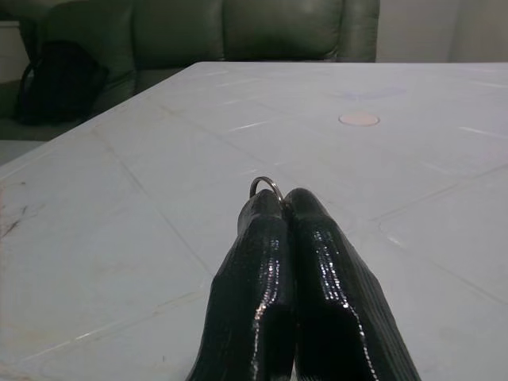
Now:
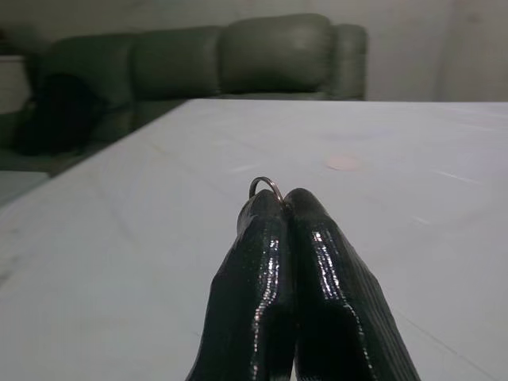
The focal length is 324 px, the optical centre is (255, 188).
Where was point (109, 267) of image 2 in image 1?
[121, 216]
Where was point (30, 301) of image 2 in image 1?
[43, 247]
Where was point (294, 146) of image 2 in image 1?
[306, 104]
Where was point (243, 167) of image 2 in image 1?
[255, 123]
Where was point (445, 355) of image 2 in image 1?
[479, 295]
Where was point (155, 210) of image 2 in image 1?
[166, 164]
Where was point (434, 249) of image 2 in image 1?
[461, 198]
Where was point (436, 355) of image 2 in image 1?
[470, 296]
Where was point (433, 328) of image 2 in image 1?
[465, 270]
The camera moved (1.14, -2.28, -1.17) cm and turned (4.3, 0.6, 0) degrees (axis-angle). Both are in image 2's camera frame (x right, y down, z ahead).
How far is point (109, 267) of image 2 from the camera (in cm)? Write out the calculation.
In image 1: (121, 216)
Lens distortion: small
With the camera's turn undone = (121, 216) rotated by (-4.3, -0.6, 0) degrees = (116, 241)
Parallax in y = 241 − 267 = -26 px
Pixels from centre = 241 − 188 = 53 px
Depth = (focal length × move down − pixels from centre × move ahead) ÷ parallax = (324 × (-2.28) − 53 × (-1.17)) ÷ (-26) = (-738.72 − (-62.01)) ÷ (-26) = -676.71 ÷ (-26) = 26.0 cm
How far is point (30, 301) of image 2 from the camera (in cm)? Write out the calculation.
In image 1: (43, 247)
Lens distortion: small
With the camera's turn undone = (43, 247) rotated by (-4.3, -0.6, 0) degrees = (34, 273)
Parallax in y = 273 − 301 = -28 px
Pixels from centre = 273 − 188 = 85 px
Depth = (focal length × move down − pixels from centre × move ahead) ÷ parallax = (324 × (-2.28) − 85 × (-1.17)) ÷ (-28) = (-738.72 − (-99.45)) ÷ (-28) = -639.27 ÷ (-28) = 22.8 cm
